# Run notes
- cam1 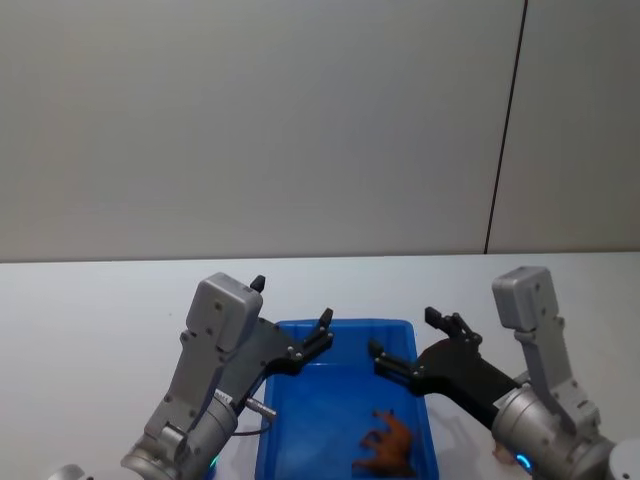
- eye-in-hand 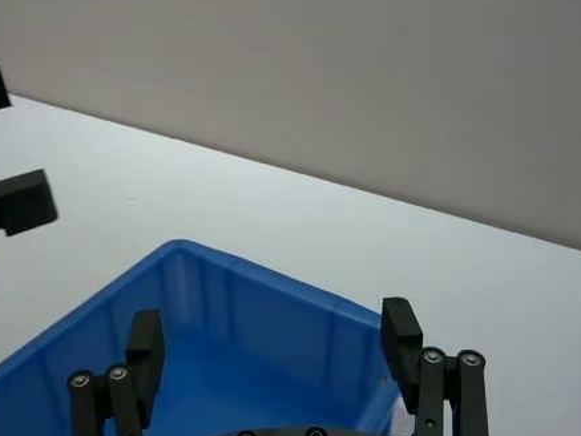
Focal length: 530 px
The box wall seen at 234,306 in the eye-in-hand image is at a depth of 34.8 cm.
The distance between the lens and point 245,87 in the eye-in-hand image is 57.8 cm.
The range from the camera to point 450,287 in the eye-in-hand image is 43.5 cm.
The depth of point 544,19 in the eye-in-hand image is 41.0 cm.
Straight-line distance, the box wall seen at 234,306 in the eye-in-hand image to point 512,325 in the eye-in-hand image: 20.8 cm.
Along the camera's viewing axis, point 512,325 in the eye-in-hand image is 40.1 cm out.
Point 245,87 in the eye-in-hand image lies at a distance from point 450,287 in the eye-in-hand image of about 30.6 cm.
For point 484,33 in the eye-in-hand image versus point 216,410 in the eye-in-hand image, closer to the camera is point 216,410 in the eye-in-hand image.
